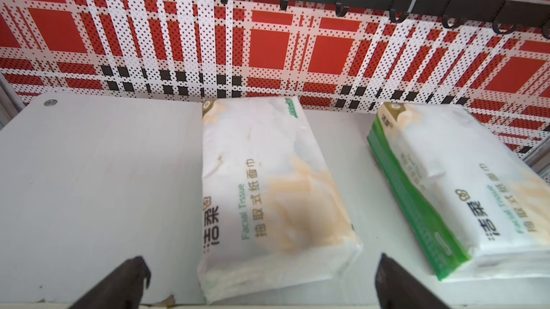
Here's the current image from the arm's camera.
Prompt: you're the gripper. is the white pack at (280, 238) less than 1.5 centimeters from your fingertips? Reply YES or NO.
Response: NO

